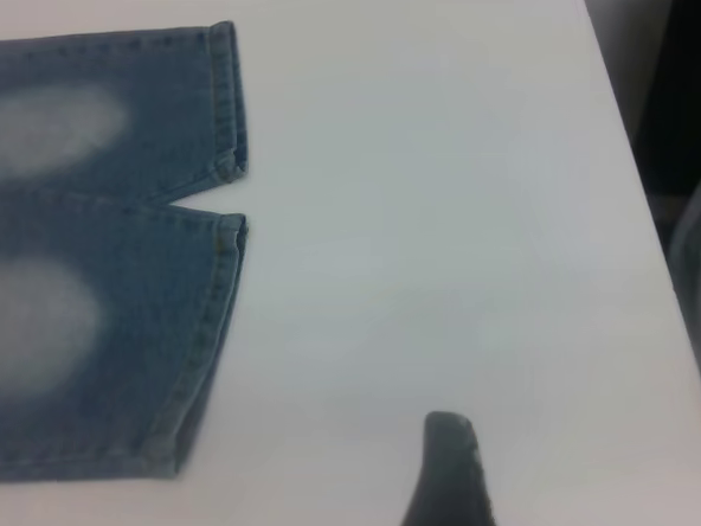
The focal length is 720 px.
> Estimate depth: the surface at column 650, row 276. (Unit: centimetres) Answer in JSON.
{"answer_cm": 45.8}
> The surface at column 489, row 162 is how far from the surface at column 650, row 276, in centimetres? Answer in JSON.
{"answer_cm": 13.6}
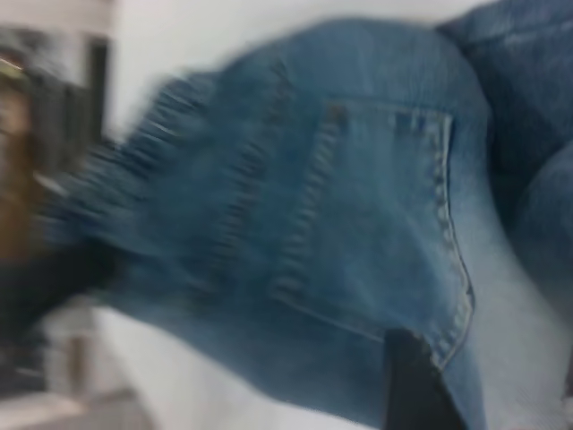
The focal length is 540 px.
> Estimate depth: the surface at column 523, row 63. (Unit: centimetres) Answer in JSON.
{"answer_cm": 22.1}
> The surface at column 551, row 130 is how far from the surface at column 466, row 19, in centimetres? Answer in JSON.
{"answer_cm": 6.7}
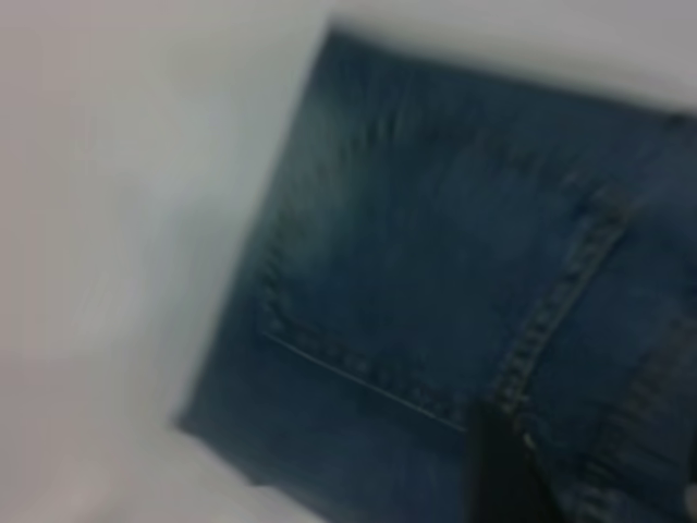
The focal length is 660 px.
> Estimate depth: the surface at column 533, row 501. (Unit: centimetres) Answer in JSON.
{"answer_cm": 9.0}
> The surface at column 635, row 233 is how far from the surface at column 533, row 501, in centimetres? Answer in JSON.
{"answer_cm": 24.1}
